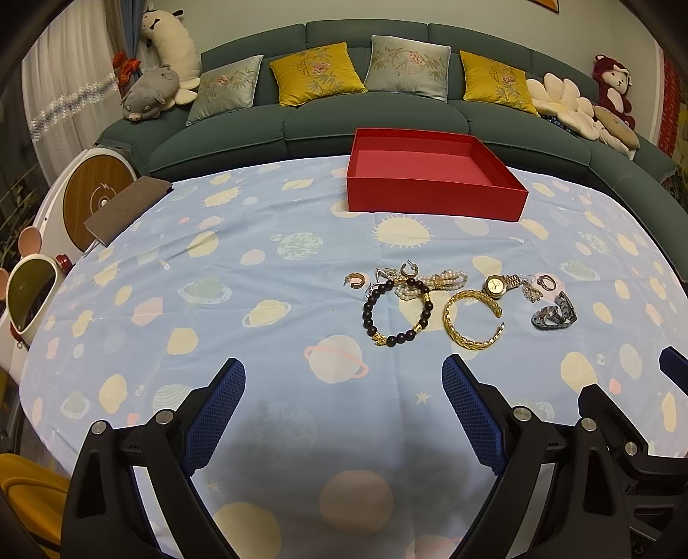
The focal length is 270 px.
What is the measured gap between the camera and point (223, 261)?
0.953ft

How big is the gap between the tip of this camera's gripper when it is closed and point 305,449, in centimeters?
8.3

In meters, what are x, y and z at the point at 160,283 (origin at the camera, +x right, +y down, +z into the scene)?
(-0.230, -0.007, 0.274)

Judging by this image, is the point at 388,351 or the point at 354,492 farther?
the point at 388,351

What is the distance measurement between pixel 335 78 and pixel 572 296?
4.275 feet

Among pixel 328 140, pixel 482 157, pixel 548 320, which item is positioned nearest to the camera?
pixel 548 320

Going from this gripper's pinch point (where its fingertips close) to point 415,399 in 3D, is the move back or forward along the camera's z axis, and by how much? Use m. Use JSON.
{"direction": "forward", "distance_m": 0.044}

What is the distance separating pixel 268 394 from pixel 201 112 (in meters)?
1.518

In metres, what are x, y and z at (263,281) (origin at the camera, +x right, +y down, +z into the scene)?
(-0.083, -0.008, 0.264)

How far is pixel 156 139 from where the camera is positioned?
0.921 metres

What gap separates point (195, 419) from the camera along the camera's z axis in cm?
6.8

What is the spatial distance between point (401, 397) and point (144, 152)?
1438mm

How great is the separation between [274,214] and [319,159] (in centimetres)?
19.8

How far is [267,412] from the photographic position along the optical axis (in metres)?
0.175

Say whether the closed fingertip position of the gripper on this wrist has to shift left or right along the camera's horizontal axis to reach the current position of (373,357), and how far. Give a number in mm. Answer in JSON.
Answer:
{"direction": "right", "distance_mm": 22}

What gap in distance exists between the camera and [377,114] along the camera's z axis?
827 millimetres

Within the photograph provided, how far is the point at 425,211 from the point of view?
31.9 centimetres

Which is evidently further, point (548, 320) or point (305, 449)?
point (548, 320)

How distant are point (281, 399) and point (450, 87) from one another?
4.959ft

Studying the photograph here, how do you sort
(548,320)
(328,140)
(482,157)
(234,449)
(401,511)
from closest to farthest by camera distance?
(401,511), (234,449), (548,320), (482,157), (328,140)

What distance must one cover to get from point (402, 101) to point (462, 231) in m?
0.923

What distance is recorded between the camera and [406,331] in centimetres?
21.3

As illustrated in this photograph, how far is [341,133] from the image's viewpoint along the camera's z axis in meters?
0.848

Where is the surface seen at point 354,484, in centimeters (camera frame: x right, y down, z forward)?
(0.6, 12.5, 13.8)

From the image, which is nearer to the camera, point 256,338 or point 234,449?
point 234,449

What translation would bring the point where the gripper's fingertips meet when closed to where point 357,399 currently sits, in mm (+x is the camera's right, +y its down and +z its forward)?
(9, 44, 48)

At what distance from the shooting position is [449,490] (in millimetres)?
127
